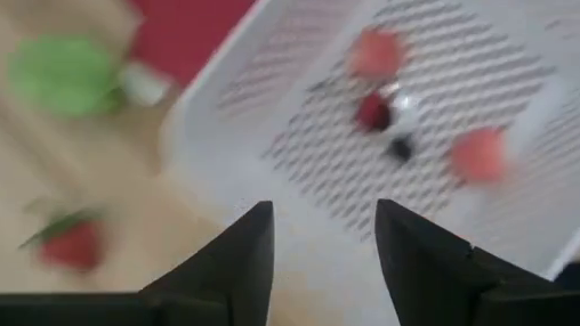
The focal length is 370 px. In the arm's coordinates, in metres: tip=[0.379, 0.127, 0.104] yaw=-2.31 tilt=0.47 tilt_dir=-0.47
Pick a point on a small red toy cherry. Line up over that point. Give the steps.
Small red toy cherry: pixel (477, 149)
Spot straight below the gripper: (333, 199)
Error right in the image: about 0.080 m
Error up in the image: about 0.028 m
Image right, in the arm's axes = (cos(yaw), sin(yaw)) = (cos(-2.31), sin(-2.31)) = (-0.674, -0.739)
Image up, in the arm's axes = (-sin(yaw), cos(yaw)) = (0.739, -0.674)
Move = error right * image right + error up * image up = 0.080 * (-0.674, -0.739) + 0.028 * (0.739, -0.674) = (-0.033, -0.078) m
Goal = tip + move = (0.379, 0.127) + (-0.033, -0.078) = (0.346, 0.049) m
Length of the move = sqrt((-0.033)^2 + (-0.078)^2) = 0.085 m
Already lined up (within 0.02 m)? 0.085 >= 0.02, so no
